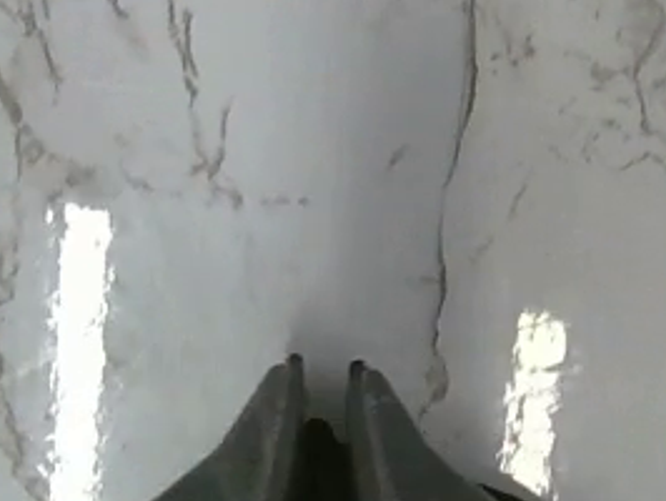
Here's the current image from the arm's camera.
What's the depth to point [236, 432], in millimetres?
The depth is 115 millimetres.
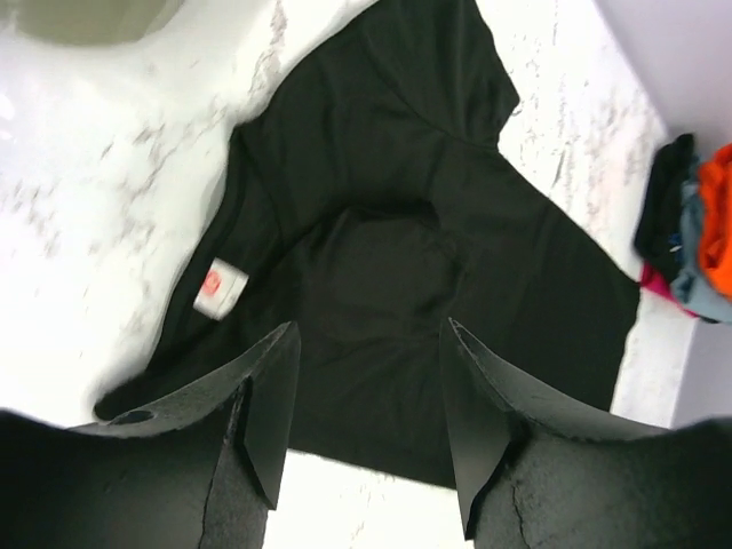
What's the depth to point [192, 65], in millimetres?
The depth is 268 millimetres.
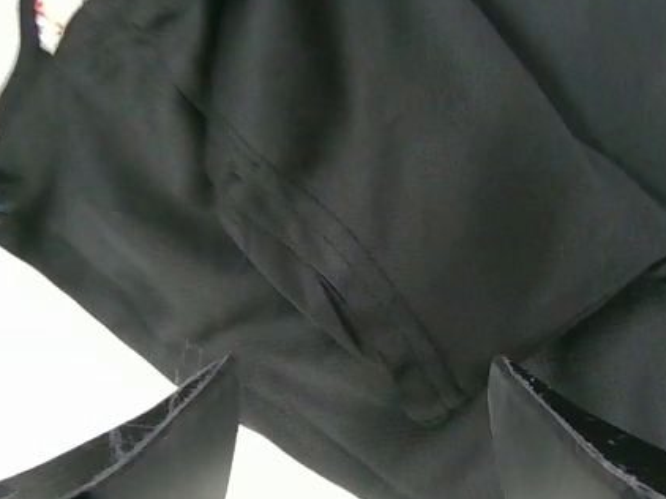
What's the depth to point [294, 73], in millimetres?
The depth is 175 millimetres.
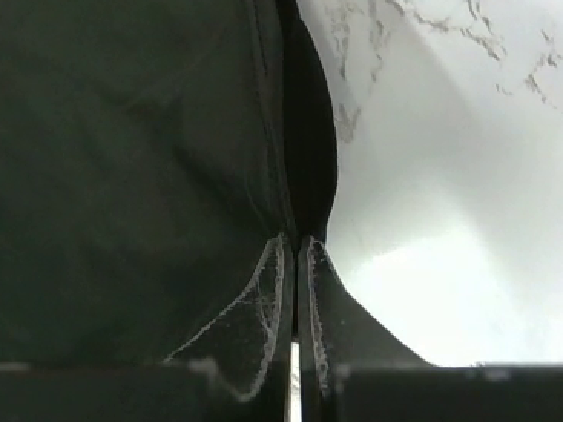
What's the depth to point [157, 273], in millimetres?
The depth is 269 millimetres.
